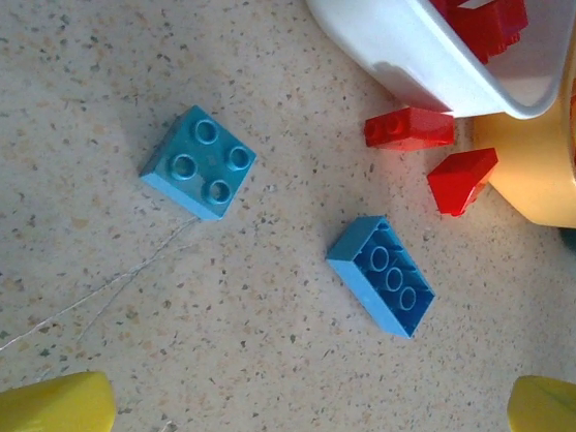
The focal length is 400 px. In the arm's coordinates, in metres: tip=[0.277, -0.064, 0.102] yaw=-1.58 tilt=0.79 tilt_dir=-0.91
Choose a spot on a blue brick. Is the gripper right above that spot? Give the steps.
Blue brick: at (369, 257)
Where the gripper would land: (172, 327)
Offset right in the picture ≈ 0.092 m
Offset up in the picture ≈ 0.028 m
Picture right, in the arm's axes = (cos(yaw), sin(yaw)) = (cos(-1.58), sin(-1.58)) = (-0.009, -1.000)
Picture up, in the arm's axes = (-sin(yaw), cos(yaw)) = (1.000, -0.009)
Move = offset right × picture right + offset up × picture up = 0.092 × (-0.009, -1.000) + 0.028 × (1.000, -0.009) = (0.027, -0.092) m
Target = tip + move = (0.277, -0.064) + (0.027, -0.092) = (0.304, -0.156) m
Length of the move = √(0.027² + (-0.092)²) = 0.096 m
Lined up (within 0.02 m)? 0.096 ≥ 0.02, so no
